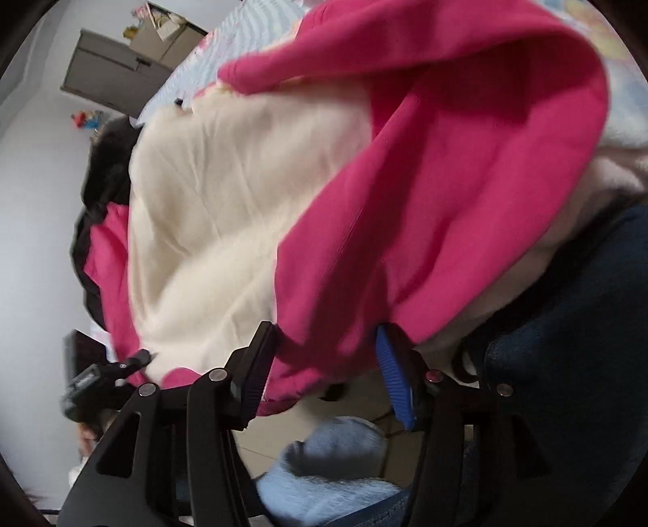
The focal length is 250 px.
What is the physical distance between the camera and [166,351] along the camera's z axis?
21.1 centimetres

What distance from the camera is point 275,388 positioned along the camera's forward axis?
137 mm

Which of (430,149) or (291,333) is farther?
(291,333)

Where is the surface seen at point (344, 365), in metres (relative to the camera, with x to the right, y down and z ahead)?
(0.012, 0.053, 0.125)

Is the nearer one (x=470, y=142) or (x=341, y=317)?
(x=470, y=142)

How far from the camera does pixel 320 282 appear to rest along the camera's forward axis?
0.340 feet

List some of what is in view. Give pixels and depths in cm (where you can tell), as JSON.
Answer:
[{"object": "pale blue fuzzy slipper", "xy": [332, 466], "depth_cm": 26.1}, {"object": "cream garment", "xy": [210, 226]}, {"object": "black garment", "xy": [105, 170]}, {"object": "pink garment", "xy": [446, 202], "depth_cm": 8.9}]

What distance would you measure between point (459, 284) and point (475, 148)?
5.5cm

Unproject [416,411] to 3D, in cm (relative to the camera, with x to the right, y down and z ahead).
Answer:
(2.8, 4.3, 6.1)

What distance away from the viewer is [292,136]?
113 millimetres

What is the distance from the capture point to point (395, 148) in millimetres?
85

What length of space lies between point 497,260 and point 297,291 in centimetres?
8.6

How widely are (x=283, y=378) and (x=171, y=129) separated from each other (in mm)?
184

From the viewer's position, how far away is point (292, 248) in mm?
110

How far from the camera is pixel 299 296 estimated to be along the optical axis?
0.365 feet

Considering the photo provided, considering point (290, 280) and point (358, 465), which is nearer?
point (290, 280)

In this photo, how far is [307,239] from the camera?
0.342 ft
